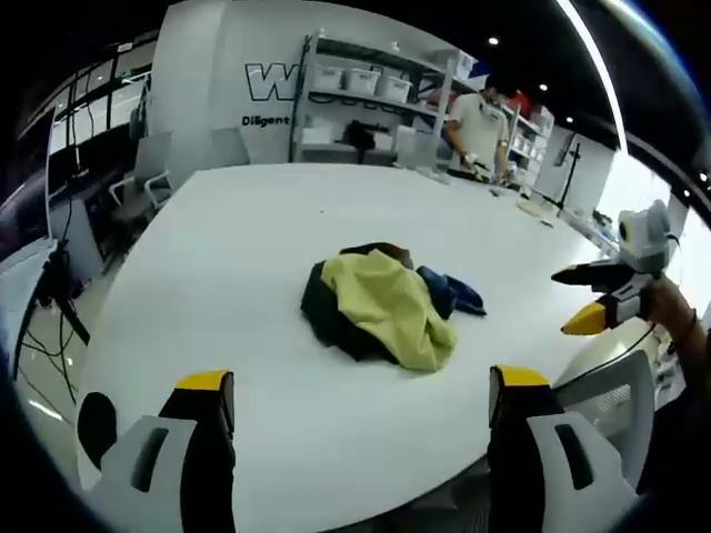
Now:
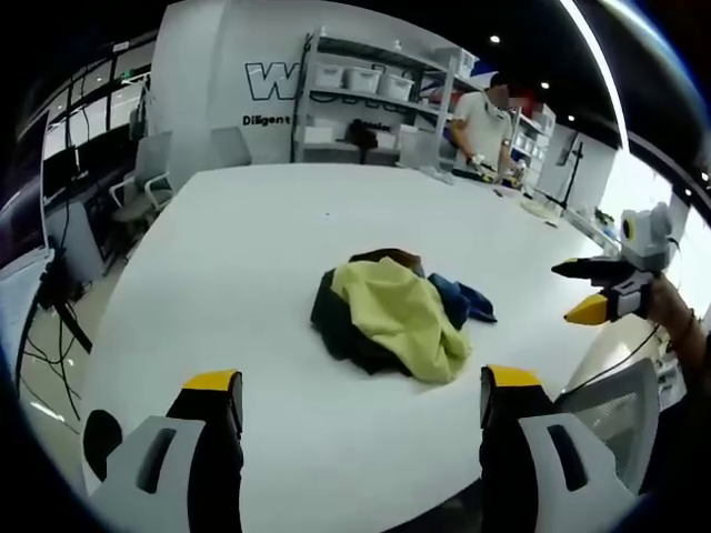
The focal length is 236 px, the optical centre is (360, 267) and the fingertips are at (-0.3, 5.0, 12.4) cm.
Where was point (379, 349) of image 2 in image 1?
[364, 335]
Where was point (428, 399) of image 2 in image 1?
[415, 387]
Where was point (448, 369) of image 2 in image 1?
[434, 357]
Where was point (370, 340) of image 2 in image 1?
[356, 326]
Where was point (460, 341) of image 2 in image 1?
[446, 330]
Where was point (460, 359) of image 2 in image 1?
[446, 348]
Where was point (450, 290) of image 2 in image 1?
[438, 282]
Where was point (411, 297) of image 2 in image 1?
[397, 286]
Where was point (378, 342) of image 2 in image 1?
[363, 328]
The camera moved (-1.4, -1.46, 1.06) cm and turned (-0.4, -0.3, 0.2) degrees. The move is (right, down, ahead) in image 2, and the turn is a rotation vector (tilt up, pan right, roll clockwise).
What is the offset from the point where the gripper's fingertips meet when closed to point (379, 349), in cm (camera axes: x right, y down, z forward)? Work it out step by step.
In image 1: (364, 335)
Lens distortion: too large to triangulate
Depth by eye: about 25.4 cm
Right of the camera: about 2.1 cm
Down from the camera: about 9.2 cm
Offset = (right, down, depth) - fingertips = (2.1, 9.2, 25.4) - (-0.3, 5.0, 12.4) = (2.4, 4.2, 13.0) cm
If I closed now, would that point be between the fingertips? no
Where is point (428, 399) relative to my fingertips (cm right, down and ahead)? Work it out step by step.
In image 1: (415, 387)
Lens distortion: too large to triangulate
Depth by eye: about 23.6 cm
Right of the camera: about 7.9 cm
Down from the camera: about 15.3 cm
Offset = (right, down, depth) - fingertips = (7.9, 15.3, 23.6) - (-0.3, 5.0, 12.4) = (8.2, 10.3, 11.2) cm
If I closed now, would that point be between the fingertips? no
